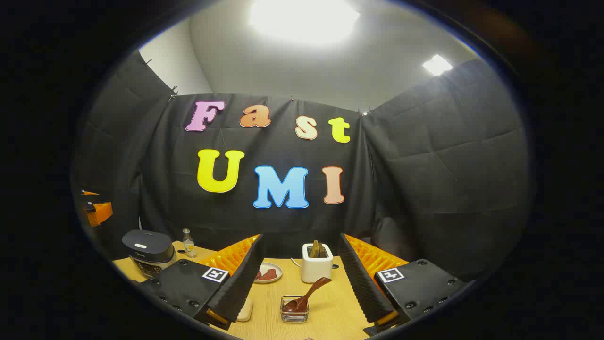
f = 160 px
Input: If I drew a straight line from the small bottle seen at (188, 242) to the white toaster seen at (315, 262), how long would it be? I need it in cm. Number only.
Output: 64.7
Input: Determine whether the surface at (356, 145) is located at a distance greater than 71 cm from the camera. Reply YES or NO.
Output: YES.
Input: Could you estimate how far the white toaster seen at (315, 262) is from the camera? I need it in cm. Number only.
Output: 48.9
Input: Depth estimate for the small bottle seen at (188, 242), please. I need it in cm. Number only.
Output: 54.0
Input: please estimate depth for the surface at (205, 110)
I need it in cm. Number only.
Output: 94.4
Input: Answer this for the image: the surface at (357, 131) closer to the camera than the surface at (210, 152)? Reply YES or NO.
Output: NO.
